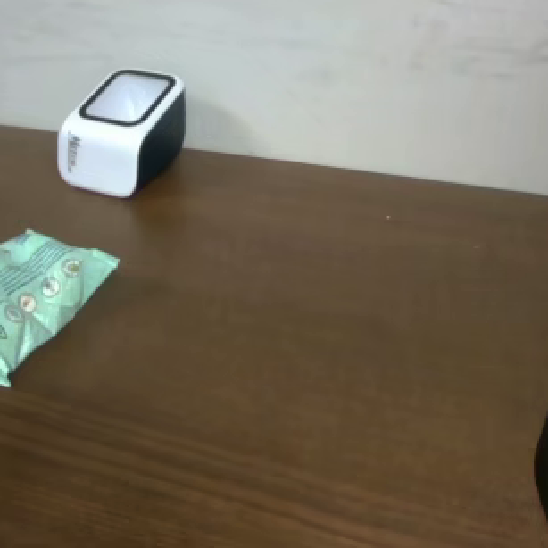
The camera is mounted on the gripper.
Guess the length of the white barcode scanner. Measure in meters. -> ~0.145 metres
the white barcode scanner, width
Measure in meters. -> ~0.103 metres
Out of the white barcode scanner and the long green packet, which one is the farther away? -> The white barcode scanner
